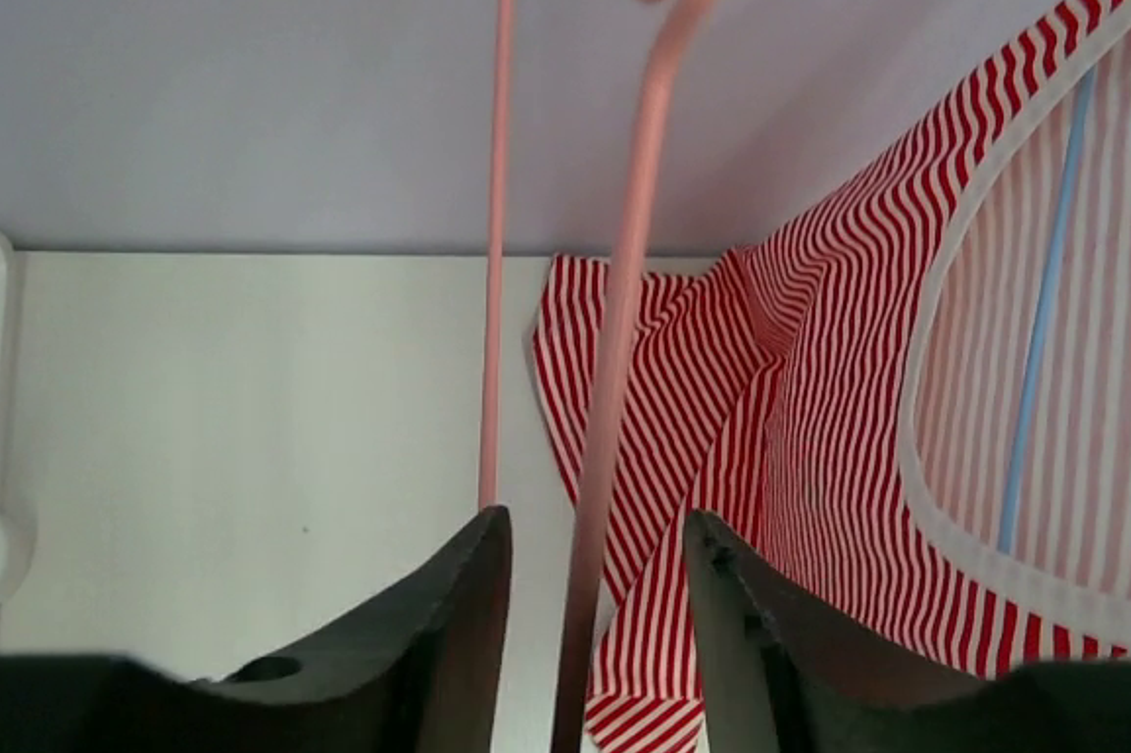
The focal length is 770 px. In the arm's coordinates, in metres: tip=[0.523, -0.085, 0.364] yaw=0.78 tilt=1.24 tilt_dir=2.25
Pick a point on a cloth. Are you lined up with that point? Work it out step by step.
Cloth: pixel (828, 383)
Going straight down, the gripper lands at: (444, 651)
Error right in the picture ≈ 0.175 m
Error up in the picture ≈ 0.133 m
Picture right, in the arm's axes = (cos(yaw), sin(yaw)) = (cos(0.78), sin(0.78)) = (0.711, 0.703)
Picture up, in the arm's axes = (-sin(yaw), cos(yaw)) = (-0.703, 0.711)
Move = error right × picture right + error up × picture up = 0.175 × (0.711, 0.703) + 0.133 × (-0.703, 0.711) = (0.031, 0.218) m
Goal = tip + move = (0.523, -0.085) + (0.031, 0.218) = (0.554, 0.133) m
Distance to move = √(0.031² + 0.218²) = 0.220 m
Lined up (within 0.02 m)? 0.220 ≥ 0.02, so no
